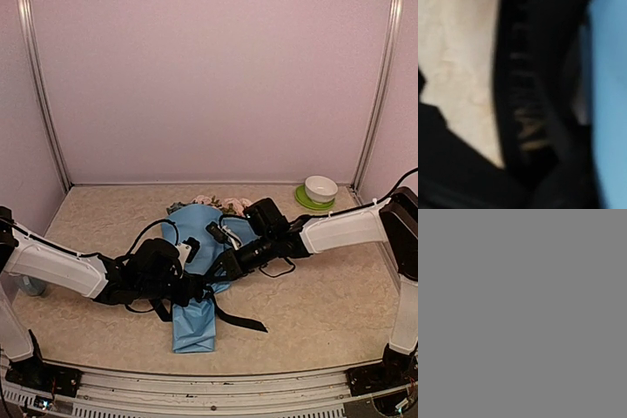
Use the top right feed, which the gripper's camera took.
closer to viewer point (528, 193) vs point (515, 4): point (528, 193)
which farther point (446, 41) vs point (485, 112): point (446, 41)
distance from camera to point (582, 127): 12.2 centimetres
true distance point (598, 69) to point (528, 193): 3.7 centimetres
